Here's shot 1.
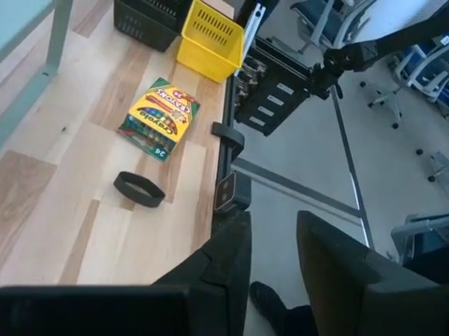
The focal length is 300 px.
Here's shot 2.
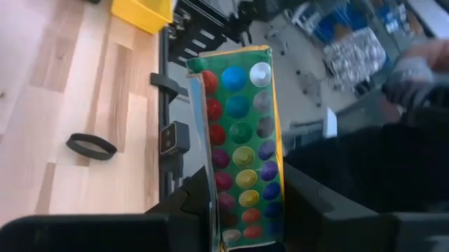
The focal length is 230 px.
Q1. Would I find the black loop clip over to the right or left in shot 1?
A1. left

